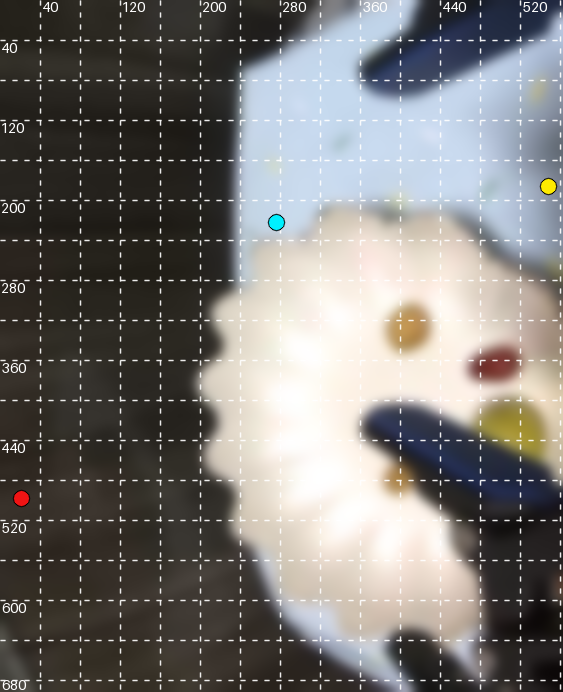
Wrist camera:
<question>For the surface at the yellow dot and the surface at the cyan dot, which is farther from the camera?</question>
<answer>surface at the cyan dot</answer>
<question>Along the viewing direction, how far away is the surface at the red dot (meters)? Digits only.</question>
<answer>0.391</answer>
